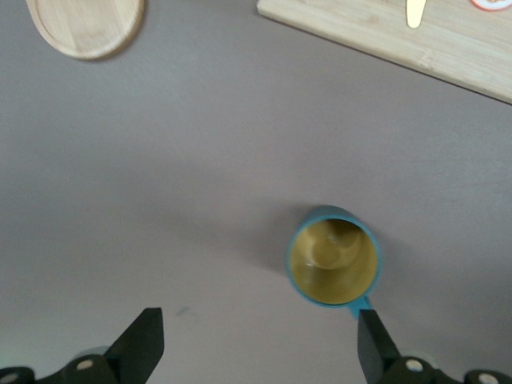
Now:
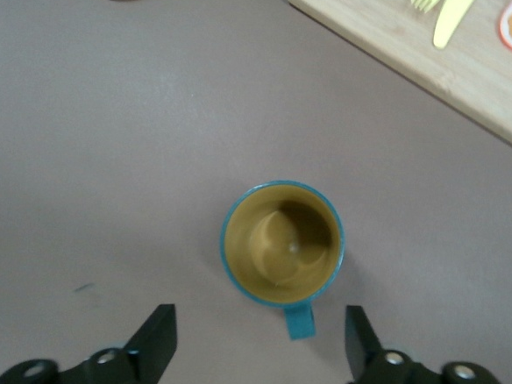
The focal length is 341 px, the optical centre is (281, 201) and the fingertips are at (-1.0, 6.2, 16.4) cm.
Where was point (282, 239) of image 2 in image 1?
[322, 234]
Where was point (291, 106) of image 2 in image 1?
[295, 116]
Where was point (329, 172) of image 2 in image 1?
[343, 167]
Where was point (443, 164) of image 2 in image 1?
[441, 133]
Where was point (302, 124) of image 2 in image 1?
[309, 131]
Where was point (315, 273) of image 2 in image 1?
[356, 253]
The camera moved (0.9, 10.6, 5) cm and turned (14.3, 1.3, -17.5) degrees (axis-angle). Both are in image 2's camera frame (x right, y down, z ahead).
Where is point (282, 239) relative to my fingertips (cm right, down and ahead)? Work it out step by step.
Same point in image 1: (322, 234)
Lens distortion: small
Without the rotation = (322, 234) rotated by (-14.3, -1.3, 17.5) degrees = (291, 333)
Shift in y = 333 − 239 = 94 px
Pixels from centre = 333 − 201 = 132 px
Depth = (focal length × move down − pixels from centre × move ahead) / shift = (341 × 10.6 − 132 × 5) / 94 = (3614.6 − 660) / 94 = 2954.6 / 94 = 31.4 cm
Right of the camera = (x − centre x) × depth / focal length = (282 − 281) × 31.4 / 341 = 0.1 cm
Down from the camera = (y − centre y) × depth / focal length = (239 − 201) × 31.4 / 341 = 3.5 cm
Offset = (right, down, depth) − fingertips = (0.1, 3.5, 31.4) − (-1.0, 6.2, 16.4) = (1.1, -2.7, 15.0) cm
Between the fingers? no
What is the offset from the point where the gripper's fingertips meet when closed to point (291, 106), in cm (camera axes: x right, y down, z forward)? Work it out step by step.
Same point in image 1: (295, 116)
Lens distortion: small
Without the rotation = (295, 116) rotated by (-14.3, -1.3, 17.5) degrees = (299, 208)
Shift in y = 208 − 106 = 102 px
Pixels from centre = 208 − 201 = 7 px
Depth = (focal length × move down − pixels from centre × move ahead) / shift = (341 × 10.6 − 7 × 5) / 102 = (3614.6 − 35) / 102 = 3579.6 / 102 = 35.1 cm
Right of the camera = (x − centre x) × depth / focal length = (291 − 281) × 35.1 / 341 = 1.0 cm
Down from the camera = (y − centre y) × depth / focal length = (106 − 201) × 35.1 / 341 = -9.8 cm
Offset = (right, down, depth) − fingertips = (1.0, -9.8, 35.1) − (-1.0, 6.2, 16.4) = (2.0, -16.0, 18.7) cm
Between the fingers? no
